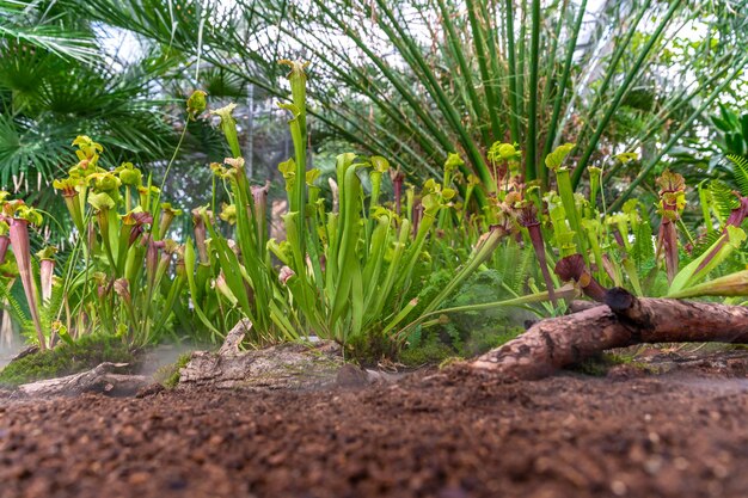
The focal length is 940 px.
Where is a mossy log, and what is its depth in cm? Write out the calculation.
Position in the image: (263, 364)
Edges: (179, 370), (343, 363)
Apparent span = √((343 − 179)² + (370 − 363)²) = 164 px
Real span ≈ 31.5 cm
Depth = focal length × real span / apparent span = 940 × 31.5 / 164 = 180.5 cm
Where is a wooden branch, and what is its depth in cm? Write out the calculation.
Position in the image: (86, 383)
Edges: (12, 393), (148, 377)
Apparent span = √((148 − 12)² + (393 − 377)²) = 137 px
Real span ≈ 27.4 cm
Depth = focal length × real span / apparent span = 940 × 27.4 / 137 = 188.0 cm
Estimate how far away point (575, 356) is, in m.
1.569
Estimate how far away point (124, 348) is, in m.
2.132
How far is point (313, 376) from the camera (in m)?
1.751
